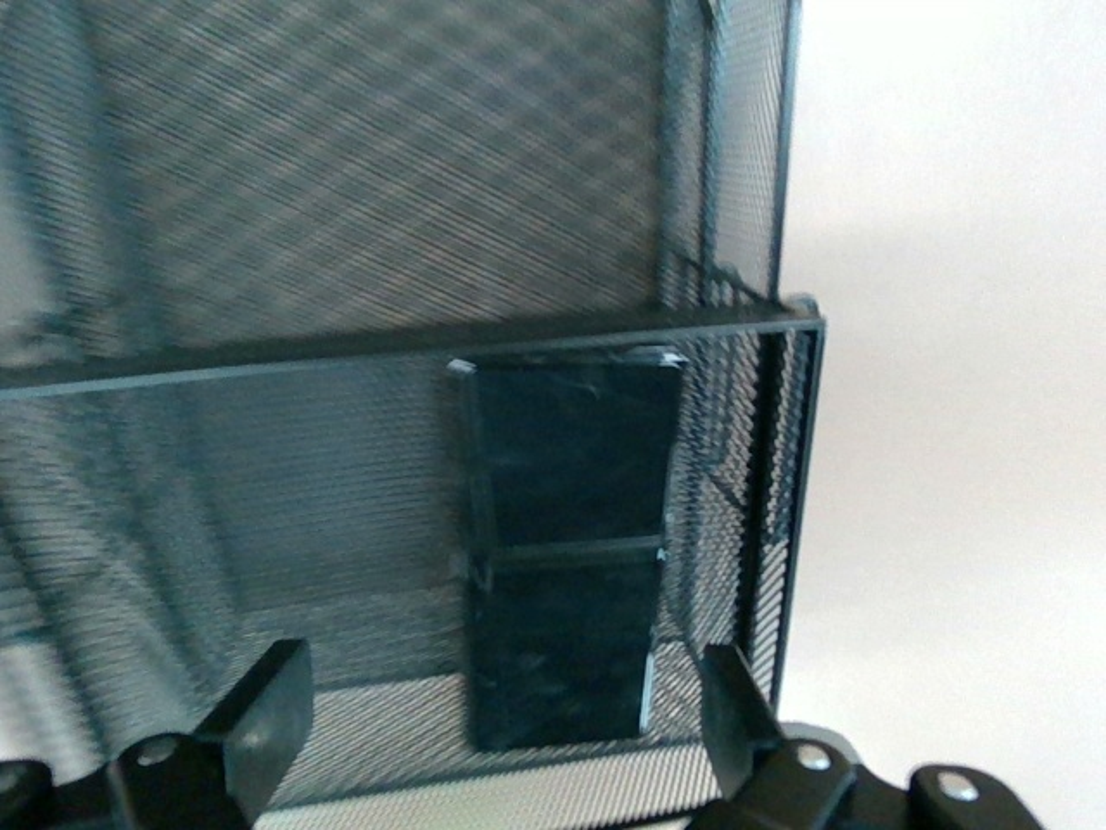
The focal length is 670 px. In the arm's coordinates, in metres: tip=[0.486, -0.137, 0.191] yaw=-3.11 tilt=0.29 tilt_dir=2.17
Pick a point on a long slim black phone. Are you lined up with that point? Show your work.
Long slim black phone: at (562, 554)
Where the gripper would land: (493, 540)
Offset right in the picture ≈ 0.023 m
Offset up in the picture ≈ -0.007 m
Picture right, in the arm's axes = (cos(yaw), sin(yaw)) = (cos(-3.11), sin(-3.11)) = (-1.000, -0.032)
Picture up, in the arm's axes = (-sin(yaw), cos(yaw)) = (0.032, -1.000)
Move = offset right · picture right + offset up · picture up = 0.023 · (-1.000, -0.032) + (-0.007) · (0.032, -1.000) = (-0.023, 0.006) m
Goal = tip + move = (0.486, -0.137) + (-0.023, 0.006) = (0.463, -0.131) m
Distance to move = √((-0.023)² + 0.006²) = 0.024 m
Lined up (within 0.02 m)? 0.024 ≥ 0.02, so no
